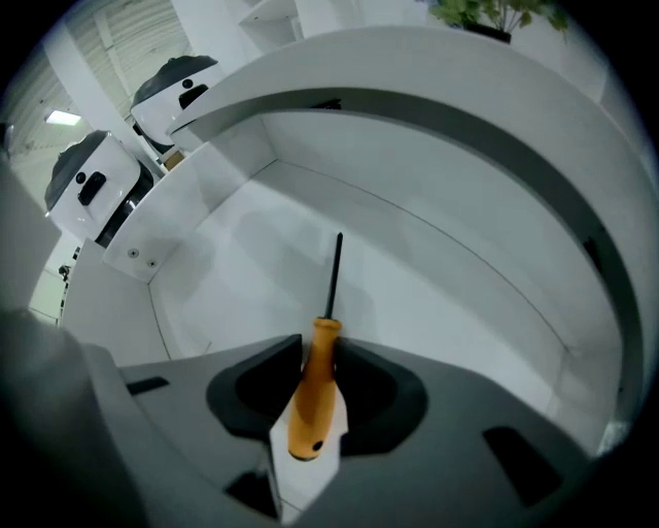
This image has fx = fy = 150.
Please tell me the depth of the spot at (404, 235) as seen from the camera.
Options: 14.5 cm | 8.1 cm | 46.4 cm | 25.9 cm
14.5 cm
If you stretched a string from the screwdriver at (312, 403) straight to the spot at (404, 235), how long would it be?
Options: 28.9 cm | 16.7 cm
16.7 cm
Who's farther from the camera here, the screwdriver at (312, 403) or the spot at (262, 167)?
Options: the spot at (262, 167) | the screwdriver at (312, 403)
the spot at (262, 167)
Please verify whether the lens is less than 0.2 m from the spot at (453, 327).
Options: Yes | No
Yes
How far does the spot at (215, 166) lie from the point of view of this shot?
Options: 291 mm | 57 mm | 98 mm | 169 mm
169 mm
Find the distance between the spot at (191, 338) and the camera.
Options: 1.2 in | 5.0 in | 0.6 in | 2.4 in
5.0 in
